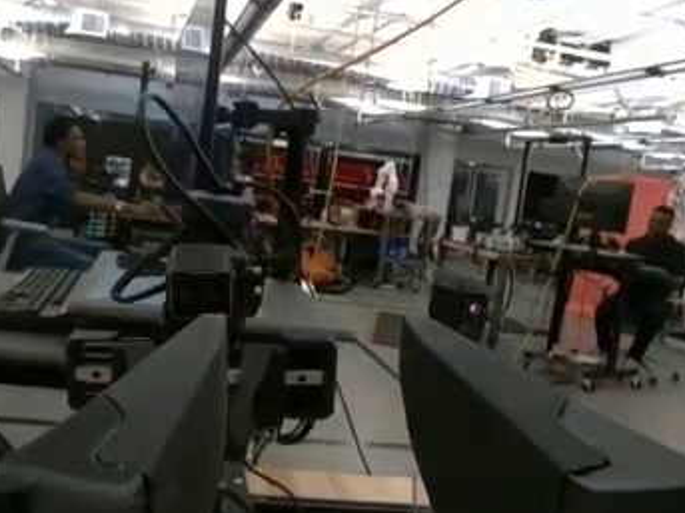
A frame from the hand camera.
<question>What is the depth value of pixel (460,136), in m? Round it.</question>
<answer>5.8</answer>
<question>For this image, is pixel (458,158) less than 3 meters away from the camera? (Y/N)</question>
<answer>N</answer>
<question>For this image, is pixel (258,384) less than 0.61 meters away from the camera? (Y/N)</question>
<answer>Y</answer>
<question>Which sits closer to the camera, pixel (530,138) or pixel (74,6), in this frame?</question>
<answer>pixel (74,6)</answer>
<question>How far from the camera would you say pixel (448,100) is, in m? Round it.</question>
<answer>5.7</answer>
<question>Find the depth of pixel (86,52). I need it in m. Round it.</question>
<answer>5.0</answer>
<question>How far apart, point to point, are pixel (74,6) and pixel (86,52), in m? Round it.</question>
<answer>0.4</answer>
